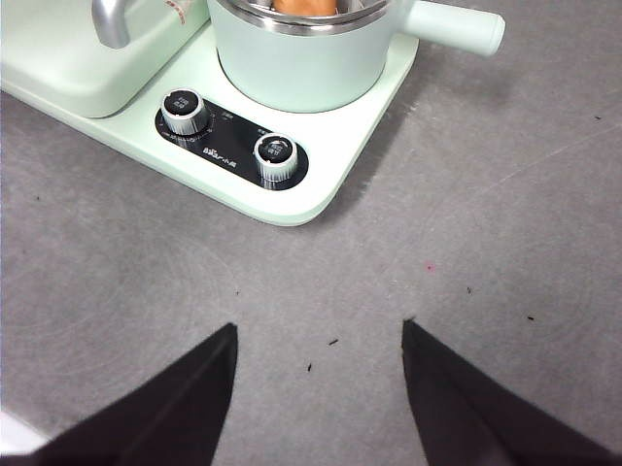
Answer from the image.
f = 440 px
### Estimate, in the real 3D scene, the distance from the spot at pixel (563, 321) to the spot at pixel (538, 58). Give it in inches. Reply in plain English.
approx 12 inches

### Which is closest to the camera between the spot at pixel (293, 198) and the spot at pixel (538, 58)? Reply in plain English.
The spot at pixel (293, 198) sits closer.

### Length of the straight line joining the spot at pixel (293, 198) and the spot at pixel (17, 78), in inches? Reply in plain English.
~10 inches

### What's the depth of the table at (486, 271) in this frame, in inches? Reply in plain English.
The table at (486, 271) sits about 15 inches away.

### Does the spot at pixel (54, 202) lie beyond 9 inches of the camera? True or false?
True

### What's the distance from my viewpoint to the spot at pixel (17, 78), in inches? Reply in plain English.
Approximately 14 inches.

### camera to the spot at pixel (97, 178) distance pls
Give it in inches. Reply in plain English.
About 16 inches.

